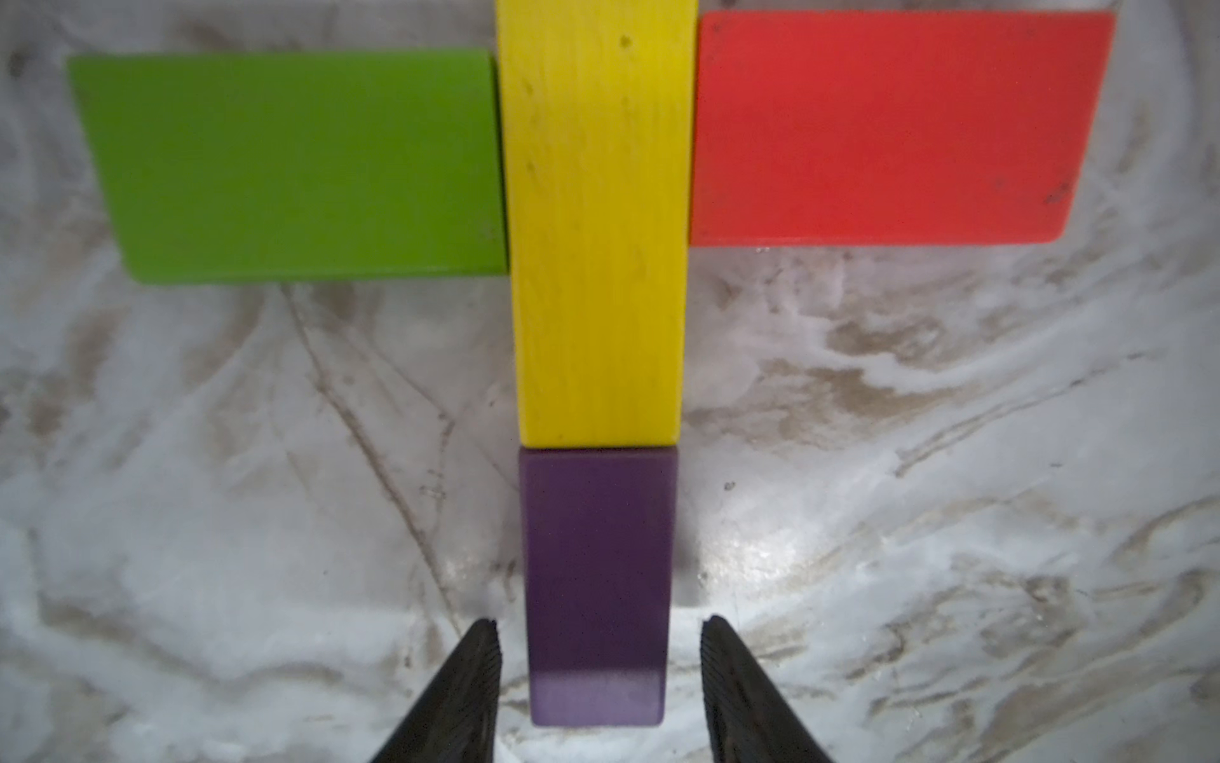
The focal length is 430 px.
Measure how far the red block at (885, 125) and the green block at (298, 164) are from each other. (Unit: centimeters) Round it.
9 centimeters.
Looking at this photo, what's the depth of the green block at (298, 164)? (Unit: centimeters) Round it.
6 centimeters.
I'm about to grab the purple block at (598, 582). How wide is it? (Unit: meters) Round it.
0.03 meters.
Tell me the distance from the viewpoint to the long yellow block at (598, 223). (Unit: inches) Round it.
3 inches.
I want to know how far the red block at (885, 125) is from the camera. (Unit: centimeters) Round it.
6 centimeters.
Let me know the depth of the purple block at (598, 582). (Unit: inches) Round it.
3 inches.
